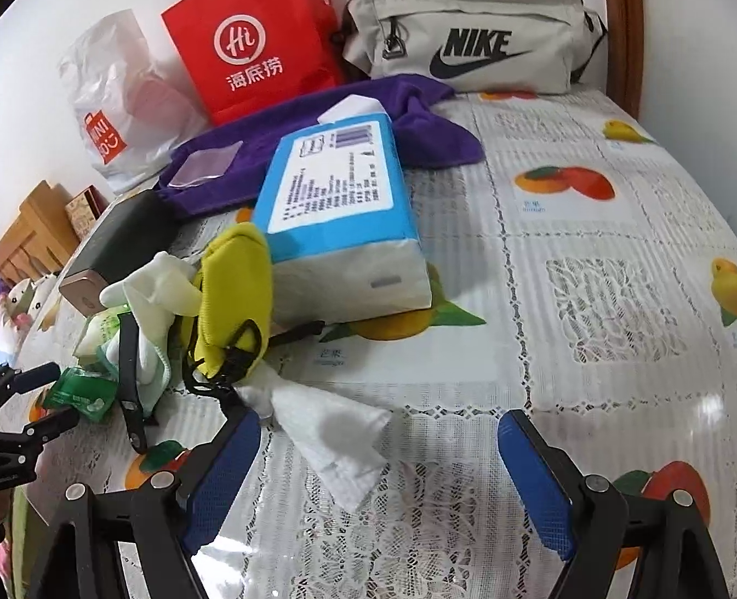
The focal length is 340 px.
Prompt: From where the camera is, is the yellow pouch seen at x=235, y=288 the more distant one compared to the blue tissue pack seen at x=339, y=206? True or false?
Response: False

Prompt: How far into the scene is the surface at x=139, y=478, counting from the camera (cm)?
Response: 15.2

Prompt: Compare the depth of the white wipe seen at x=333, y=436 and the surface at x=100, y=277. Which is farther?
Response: surface at x=100, y=277

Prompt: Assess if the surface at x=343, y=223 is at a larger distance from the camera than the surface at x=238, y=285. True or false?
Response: True

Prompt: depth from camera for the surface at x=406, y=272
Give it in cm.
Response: 15.8

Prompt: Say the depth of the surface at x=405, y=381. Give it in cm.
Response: 15.7

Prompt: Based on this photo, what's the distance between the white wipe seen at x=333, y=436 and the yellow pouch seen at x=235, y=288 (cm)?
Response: 7.3

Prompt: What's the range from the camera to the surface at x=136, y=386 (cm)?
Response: 16.8

